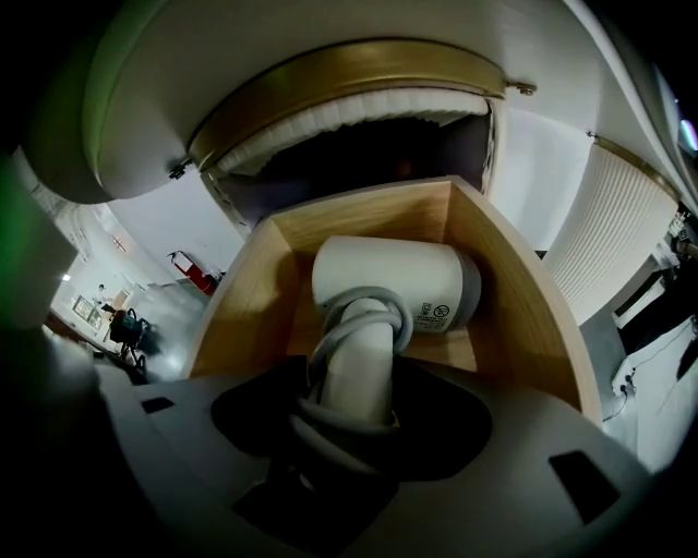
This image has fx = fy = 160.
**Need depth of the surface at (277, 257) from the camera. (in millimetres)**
177 millimetres

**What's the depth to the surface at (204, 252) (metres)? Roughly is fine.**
1.01 metres

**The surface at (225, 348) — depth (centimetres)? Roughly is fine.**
10 centimetres

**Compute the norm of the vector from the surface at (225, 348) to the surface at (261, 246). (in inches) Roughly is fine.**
4 inches

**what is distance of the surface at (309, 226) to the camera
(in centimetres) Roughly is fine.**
18 centimetres

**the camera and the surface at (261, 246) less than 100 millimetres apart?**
No

